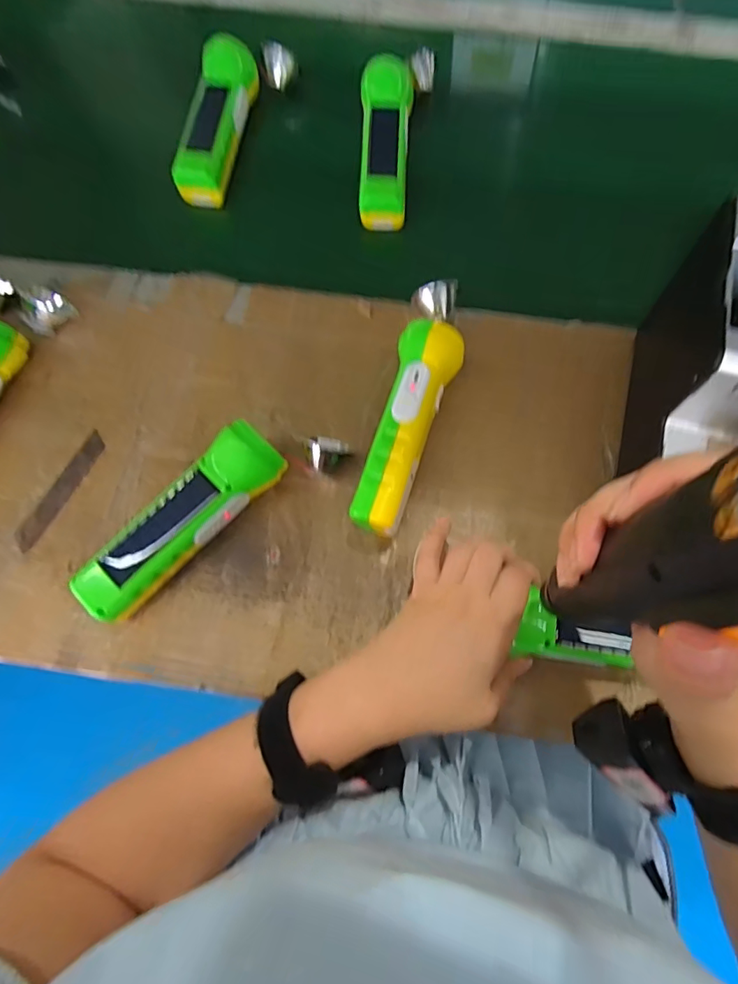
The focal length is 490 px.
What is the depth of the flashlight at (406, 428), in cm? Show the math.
Edge pixels: (443, 321), (361, 528)
Actual size ≈ 17.0 cm
Size in the image = √((443 − 361)² + (528 − 321)²) = 223 px
Depth = focal length × actual size / size in the image = 490 × 17.0 / 223 = 37.4 cm
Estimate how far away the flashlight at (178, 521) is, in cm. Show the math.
Edge pixels: (87, 614), (266, 439)
Actual size ≈ 18.0 cm
Size in the image = √((266 − 87)² + (614 − 439)²) = 250 px
Depth = focal length × actual size / size in the image = 490 × 18.0 / 250 = 35.3 cm
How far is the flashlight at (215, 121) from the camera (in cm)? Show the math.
Edge pixels: (239, 39), (194, 207)
Actual size ≈ 17.4 cm
Size in the image = √((239 − 194)² + (207 − 39)²) = 174 px
Depth = focal length × actual size / size in the image = 490 × 17.4 / 174 = 49.0 cm
